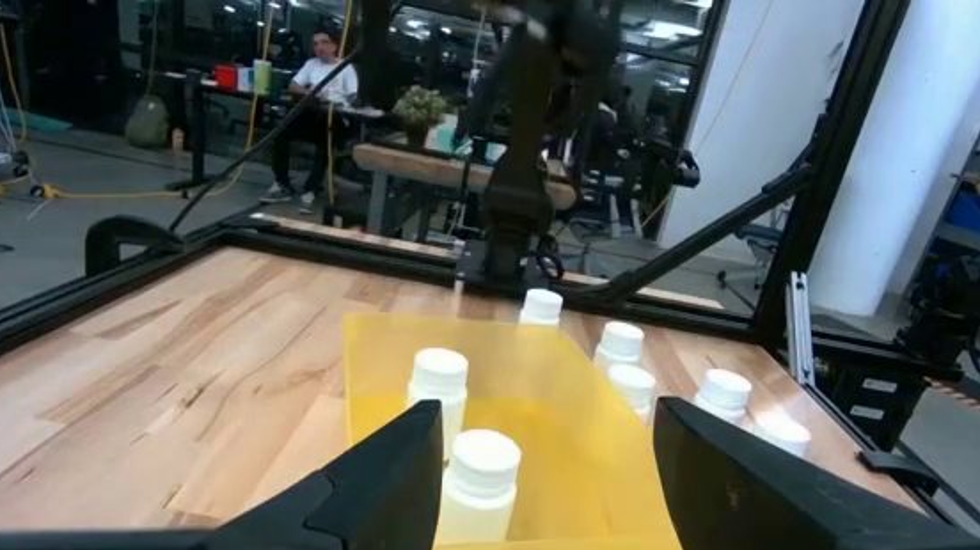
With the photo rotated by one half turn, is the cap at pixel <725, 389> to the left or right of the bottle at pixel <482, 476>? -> left
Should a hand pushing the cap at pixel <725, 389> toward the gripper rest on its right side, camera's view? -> yes
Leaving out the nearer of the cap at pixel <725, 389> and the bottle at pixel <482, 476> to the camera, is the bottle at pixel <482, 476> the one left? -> no
